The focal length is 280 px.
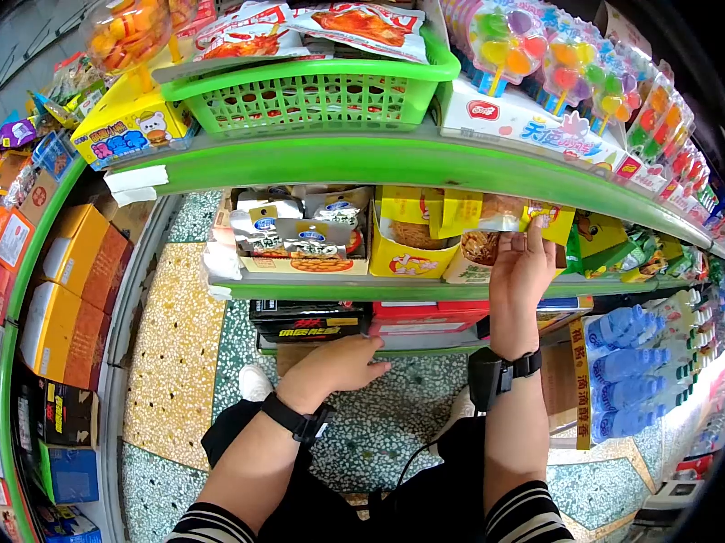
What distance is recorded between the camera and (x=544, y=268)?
277mm

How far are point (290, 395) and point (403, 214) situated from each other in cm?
25.6

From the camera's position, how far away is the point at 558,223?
28.9cm

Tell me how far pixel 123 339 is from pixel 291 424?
839 millimetres

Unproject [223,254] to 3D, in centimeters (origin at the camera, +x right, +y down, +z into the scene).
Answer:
(-20.6, -2.6, 37.9)

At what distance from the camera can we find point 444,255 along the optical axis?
35.7cm

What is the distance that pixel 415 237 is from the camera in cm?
37.3

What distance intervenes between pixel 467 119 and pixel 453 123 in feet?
0.037

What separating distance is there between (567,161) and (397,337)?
0.593m

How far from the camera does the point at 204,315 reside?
84.1 centimetres

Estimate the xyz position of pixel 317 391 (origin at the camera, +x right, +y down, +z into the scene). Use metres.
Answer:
(-0.048, 0.134, 0.287)

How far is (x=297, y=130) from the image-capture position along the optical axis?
6.87 inches

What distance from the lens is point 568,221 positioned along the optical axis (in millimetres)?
279

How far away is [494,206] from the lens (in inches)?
11.59

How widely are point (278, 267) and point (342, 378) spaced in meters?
0.191

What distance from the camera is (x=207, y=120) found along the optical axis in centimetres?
15.4

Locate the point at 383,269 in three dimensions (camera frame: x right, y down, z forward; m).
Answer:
(0.031, -0.002, 0.409)
